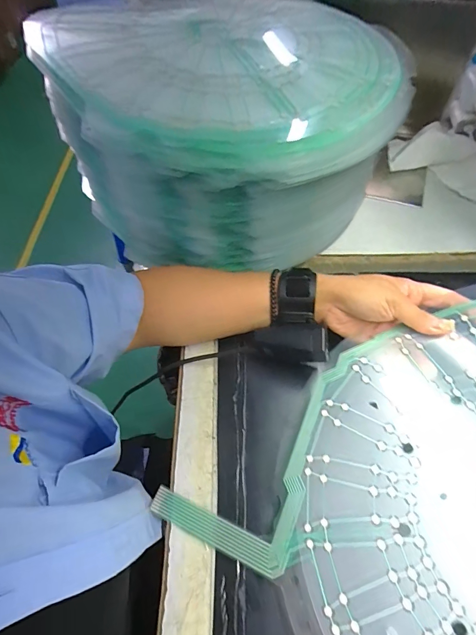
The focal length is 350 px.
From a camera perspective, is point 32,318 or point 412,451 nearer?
point 32,318

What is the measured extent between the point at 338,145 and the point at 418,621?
36.6 cm

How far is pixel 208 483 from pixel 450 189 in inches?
19.99

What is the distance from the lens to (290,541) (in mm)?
263

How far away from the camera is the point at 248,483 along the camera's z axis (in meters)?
0.30

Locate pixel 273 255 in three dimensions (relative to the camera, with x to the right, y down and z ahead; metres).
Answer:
(0.041, -0.072, 0.406)

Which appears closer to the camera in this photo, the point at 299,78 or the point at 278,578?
the point at 278,578

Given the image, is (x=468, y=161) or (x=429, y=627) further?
(x=468, y=161)

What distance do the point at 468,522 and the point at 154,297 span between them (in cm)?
31.0

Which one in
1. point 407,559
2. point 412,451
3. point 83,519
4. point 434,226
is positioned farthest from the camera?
point 434,226

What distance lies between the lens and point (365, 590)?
237 mm

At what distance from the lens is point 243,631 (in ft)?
0.81

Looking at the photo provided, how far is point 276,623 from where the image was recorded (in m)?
0.25

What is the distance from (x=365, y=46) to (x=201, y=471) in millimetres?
468

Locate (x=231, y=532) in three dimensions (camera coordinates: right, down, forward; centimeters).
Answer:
(-0.5, 17.4, 27.6)

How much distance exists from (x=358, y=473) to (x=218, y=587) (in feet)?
0.47

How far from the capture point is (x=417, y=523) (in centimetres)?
24.9

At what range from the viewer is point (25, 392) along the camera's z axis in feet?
0.72

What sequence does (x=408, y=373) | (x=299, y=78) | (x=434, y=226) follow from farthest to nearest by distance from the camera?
(x=434, y=226) → (x=299, y=78) → (x=408, y=373)

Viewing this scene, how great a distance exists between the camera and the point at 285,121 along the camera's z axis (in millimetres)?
313

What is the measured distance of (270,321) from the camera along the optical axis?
35.6 cm

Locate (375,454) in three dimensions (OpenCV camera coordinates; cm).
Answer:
(11.1, 11.2, 27.8)

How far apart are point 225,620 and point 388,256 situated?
1.364 ft
